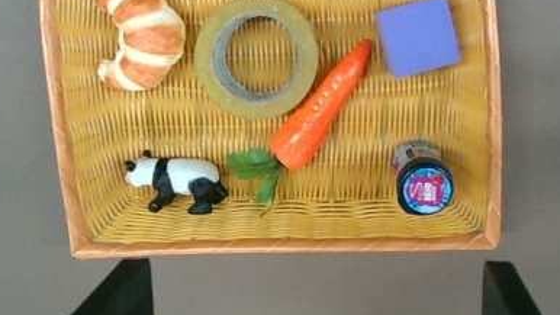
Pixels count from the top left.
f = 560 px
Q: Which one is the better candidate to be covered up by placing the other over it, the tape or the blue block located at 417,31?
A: the blue block
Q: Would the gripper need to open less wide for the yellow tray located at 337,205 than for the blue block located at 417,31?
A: no
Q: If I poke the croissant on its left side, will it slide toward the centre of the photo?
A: yes
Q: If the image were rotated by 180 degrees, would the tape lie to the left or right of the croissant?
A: left
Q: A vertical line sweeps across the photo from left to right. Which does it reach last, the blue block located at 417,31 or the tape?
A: the blue block
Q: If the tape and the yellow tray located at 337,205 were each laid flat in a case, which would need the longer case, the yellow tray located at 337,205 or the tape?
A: the yellow tray
